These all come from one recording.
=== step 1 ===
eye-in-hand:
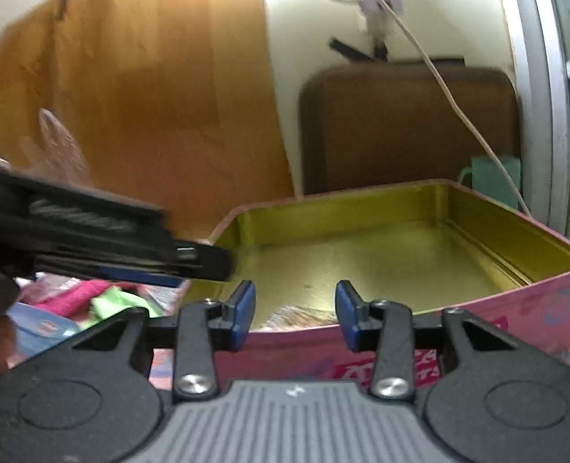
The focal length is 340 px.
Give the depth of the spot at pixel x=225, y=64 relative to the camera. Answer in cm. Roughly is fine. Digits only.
43
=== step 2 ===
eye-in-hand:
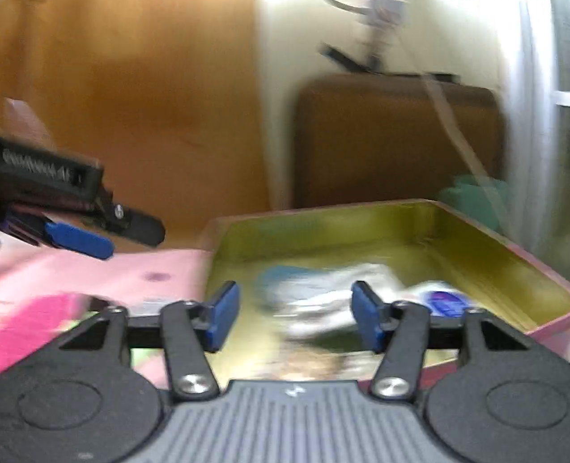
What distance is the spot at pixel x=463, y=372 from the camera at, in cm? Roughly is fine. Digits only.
6
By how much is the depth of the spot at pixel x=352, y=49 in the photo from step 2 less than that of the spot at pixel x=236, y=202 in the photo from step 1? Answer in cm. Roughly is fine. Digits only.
8
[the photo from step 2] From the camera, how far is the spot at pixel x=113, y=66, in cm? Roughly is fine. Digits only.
41
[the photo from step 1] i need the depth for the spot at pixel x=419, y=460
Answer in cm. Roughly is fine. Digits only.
4
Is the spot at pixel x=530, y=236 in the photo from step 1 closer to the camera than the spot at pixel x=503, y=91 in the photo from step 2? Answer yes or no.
Yes.
